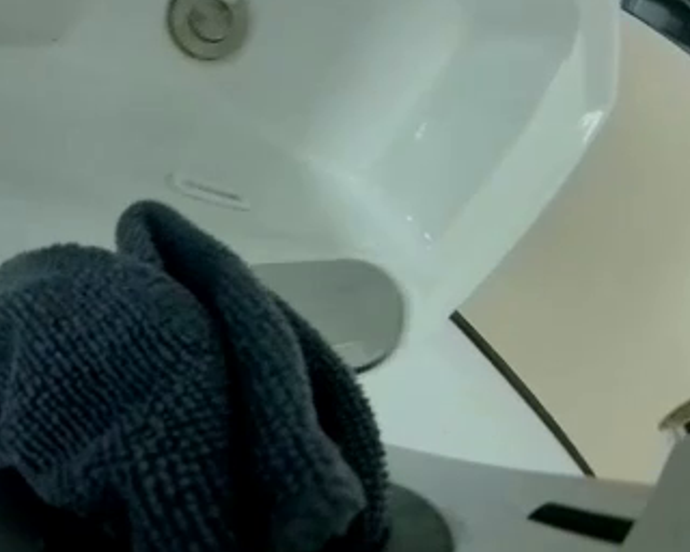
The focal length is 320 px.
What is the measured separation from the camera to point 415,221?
0.430 metres

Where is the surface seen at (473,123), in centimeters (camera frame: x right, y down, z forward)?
(17.0, -18.6, 40.2)

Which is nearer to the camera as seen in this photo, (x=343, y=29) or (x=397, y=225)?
(x=343, y=29)

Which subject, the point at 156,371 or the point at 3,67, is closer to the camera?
the point at 156,371

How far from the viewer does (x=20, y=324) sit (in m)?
0.056

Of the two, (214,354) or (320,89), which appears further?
(320,89)

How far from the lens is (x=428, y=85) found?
368 mm

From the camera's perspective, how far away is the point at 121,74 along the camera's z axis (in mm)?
166

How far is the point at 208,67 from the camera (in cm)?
21.3

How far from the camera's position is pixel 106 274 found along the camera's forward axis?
6.8 centimetres

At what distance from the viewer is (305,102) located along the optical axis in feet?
0.953

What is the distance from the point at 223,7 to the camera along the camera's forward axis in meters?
0.192

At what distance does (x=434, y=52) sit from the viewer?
348 millimetres

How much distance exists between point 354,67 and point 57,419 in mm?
360

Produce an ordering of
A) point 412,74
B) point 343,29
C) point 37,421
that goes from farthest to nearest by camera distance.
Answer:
point 412,74
point 343,29
point 37,421

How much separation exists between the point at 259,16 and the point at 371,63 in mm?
136

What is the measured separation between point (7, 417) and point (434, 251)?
458 millimetres

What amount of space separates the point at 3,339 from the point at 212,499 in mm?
71

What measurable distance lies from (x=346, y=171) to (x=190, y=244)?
30.8 centimetres

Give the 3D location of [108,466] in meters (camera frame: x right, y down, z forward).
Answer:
(-0.054, 0.050, 0.060)

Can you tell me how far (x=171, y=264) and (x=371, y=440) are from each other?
0.079m

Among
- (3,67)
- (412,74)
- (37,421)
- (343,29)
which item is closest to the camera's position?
(37,421)

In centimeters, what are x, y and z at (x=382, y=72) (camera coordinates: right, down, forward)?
(5.1, -21.6, 32.7)
